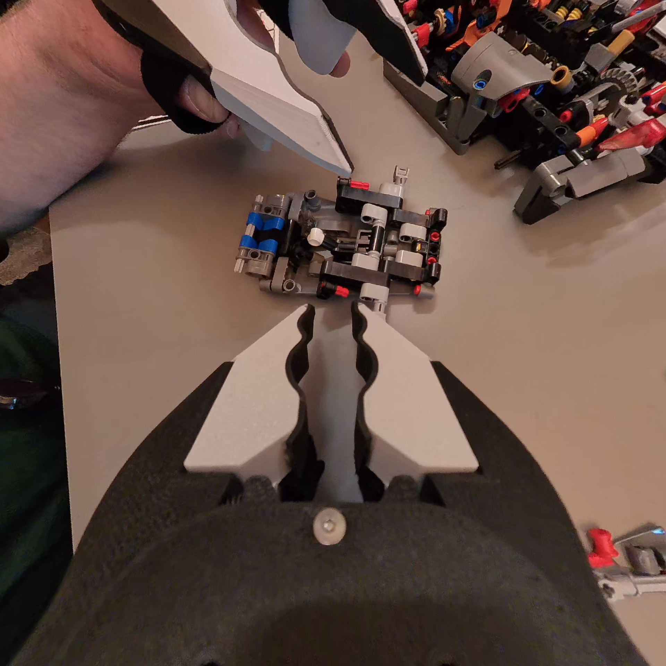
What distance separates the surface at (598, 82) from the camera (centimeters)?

Depth: 15.5 cm.

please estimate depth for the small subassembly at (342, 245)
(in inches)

Depth: 6.6 in.

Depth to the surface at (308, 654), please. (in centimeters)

The surface at (308, 654) sits about 3.7 cm away.

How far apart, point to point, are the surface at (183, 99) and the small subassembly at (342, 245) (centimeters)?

Approximately 10.1 cm.

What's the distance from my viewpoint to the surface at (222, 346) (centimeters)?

Its depth is about 18.4 cm.

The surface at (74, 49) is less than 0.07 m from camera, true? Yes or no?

no

